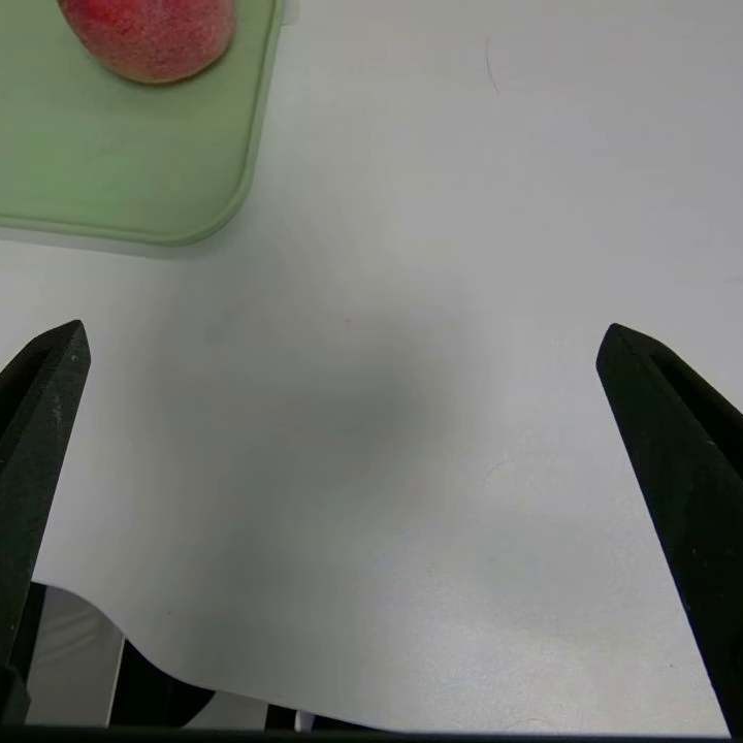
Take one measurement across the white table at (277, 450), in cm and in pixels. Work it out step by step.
Real span ~ 26.7 cm
Edge pixels: (277, 47), (277, 702)
Apparent span = 702 - 47 = 655 px
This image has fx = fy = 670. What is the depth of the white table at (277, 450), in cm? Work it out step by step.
Distance = focal length * real span / apparent span = 670 * 26.7 / 655 = 27.3 cm
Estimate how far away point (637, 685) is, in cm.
23.3
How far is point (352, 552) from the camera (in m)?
0.254
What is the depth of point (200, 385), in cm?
27.2
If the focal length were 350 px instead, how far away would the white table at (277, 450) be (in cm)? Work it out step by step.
Distance = focal length * real span / apparent span = 350 * 26.7 / 655 = 14.3 cm
